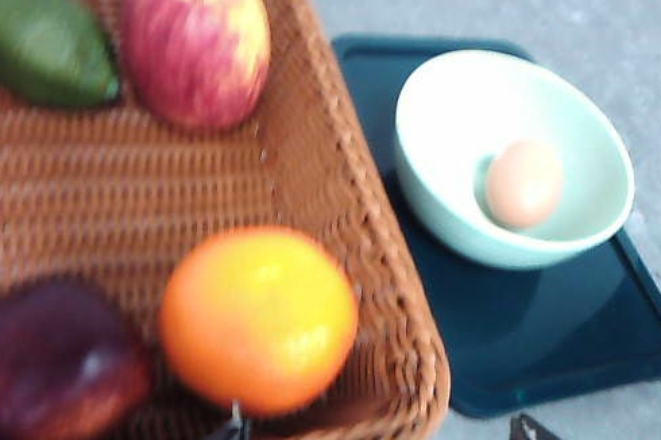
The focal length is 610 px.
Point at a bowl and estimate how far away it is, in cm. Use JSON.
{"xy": [449, 127], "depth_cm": 37.6}
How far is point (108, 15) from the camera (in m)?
0.326
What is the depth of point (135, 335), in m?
0.215
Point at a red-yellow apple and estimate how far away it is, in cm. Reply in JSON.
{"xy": [196, 45], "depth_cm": 27.8}
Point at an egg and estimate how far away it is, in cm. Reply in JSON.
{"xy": [526, 182], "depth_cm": 35.1}
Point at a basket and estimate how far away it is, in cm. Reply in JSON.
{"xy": [140, 195], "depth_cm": 30.3}
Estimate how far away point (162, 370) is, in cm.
25.9
